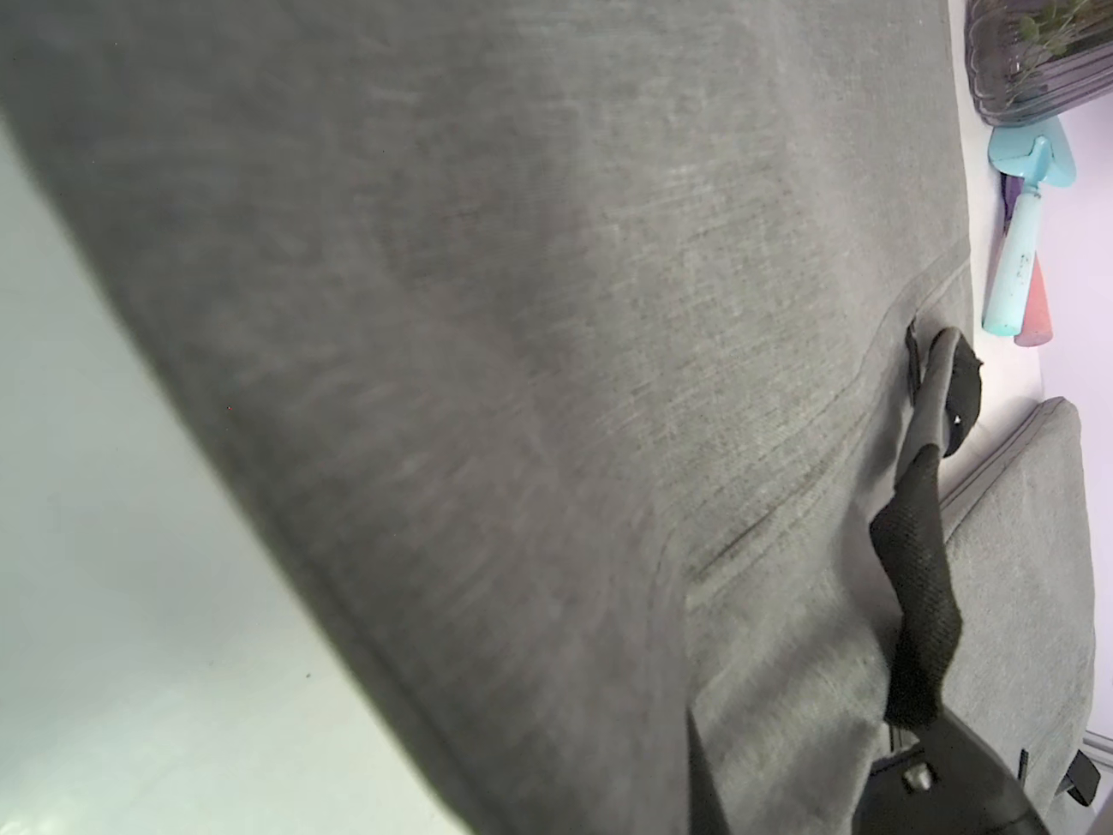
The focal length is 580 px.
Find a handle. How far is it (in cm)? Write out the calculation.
Location: (1007, 297)
Edge pixels: (1000, 335), (1032, 183)
Size in pixels = √((1032 − 1000)² + (335 − 183)²) = 155 px
Physical size ≈ 12.0 cm
Distance = focal length × physical size ÷ size in pixels = 580 × 12.0 ÷ 155 = 44.9 cm
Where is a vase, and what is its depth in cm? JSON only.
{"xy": [1092, 15], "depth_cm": 37.7}
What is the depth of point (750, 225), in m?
0.123
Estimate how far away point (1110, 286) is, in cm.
54.8
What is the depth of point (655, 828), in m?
0.069
